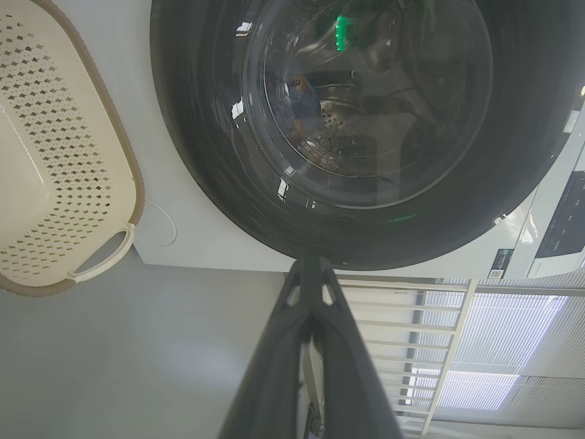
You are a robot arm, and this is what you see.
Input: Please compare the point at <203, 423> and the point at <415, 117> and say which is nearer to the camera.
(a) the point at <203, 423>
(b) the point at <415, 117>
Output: b
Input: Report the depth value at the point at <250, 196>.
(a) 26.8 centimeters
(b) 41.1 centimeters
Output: b
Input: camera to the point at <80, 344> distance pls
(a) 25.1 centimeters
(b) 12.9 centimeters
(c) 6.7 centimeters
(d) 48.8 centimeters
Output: d
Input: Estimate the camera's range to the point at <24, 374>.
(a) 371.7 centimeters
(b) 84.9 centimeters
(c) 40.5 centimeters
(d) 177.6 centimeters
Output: c
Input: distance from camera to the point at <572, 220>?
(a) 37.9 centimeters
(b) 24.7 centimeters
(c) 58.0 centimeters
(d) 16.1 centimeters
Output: a
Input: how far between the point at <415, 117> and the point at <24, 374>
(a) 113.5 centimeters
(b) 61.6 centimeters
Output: b
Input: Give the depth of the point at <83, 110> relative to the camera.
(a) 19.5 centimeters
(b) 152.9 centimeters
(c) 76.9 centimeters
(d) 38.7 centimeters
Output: d
